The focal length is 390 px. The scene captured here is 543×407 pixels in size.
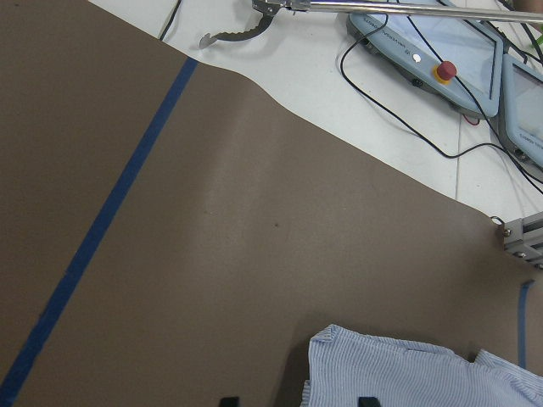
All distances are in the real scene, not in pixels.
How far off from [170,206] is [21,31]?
0.576 ft

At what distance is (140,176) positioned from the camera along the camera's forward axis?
293mm

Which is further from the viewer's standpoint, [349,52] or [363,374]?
[349,52]

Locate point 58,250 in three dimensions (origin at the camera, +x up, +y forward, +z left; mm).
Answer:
(-29, 253, 137)

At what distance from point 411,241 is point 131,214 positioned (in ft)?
0.836

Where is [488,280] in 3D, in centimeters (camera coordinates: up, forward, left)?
(-7.6, 40.0, -22.0)

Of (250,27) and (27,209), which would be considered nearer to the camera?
(27,209)

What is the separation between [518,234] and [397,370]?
0.205 meters

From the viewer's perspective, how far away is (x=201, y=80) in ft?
1.140

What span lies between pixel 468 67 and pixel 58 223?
68.8cm

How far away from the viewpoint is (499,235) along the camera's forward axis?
427 mm

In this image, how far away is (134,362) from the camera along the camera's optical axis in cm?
24.7

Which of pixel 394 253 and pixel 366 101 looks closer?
pixel 394 253

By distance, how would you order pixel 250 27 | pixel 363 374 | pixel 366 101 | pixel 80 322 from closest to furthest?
pixel 80 322 → pixel 363 374 → pixel 250 27 → pixel 366 101

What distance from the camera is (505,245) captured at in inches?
16.60

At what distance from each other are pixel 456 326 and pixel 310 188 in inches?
7.29

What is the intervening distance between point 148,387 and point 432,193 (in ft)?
1.056

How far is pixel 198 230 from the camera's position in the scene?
296 mm

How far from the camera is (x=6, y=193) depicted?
25.3 centimetres

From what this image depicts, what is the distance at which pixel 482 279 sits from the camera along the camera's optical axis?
0.398m

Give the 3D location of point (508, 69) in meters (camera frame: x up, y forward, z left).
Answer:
(0.250, 0.722, -0.435)

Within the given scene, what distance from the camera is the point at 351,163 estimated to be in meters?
0.384

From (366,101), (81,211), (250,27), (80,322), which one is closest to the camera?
(80,322)
